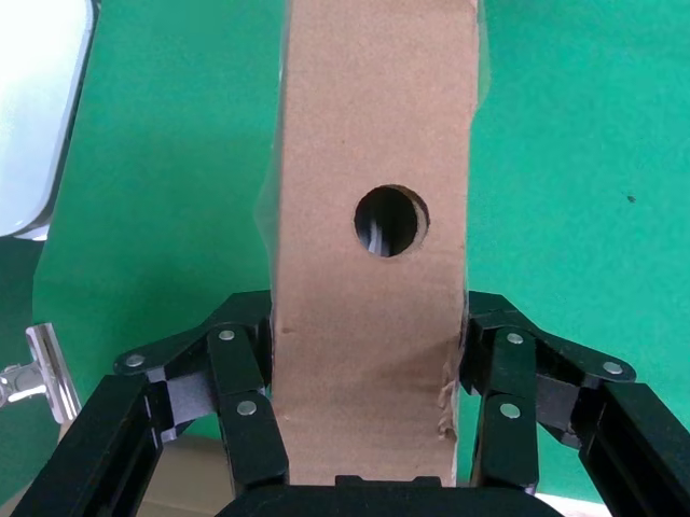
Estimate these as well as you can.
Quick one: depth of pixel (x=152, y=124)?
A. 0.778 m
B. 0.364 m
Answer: B
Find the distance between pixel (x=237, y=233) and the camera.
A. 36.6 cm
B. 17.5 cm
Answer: A
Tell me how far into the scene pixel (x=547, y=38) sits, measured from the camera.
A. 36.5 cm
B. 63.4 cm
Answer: A
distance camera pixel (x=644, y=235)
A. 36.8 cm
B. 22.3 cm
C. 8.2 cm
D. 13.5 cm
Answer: A
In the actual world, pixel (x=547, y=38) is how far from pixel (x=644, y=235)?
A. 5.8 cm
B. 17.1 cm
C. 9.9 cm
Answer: B
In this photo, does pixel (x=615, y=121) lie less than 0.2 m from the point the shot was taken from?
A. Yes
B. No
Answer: B
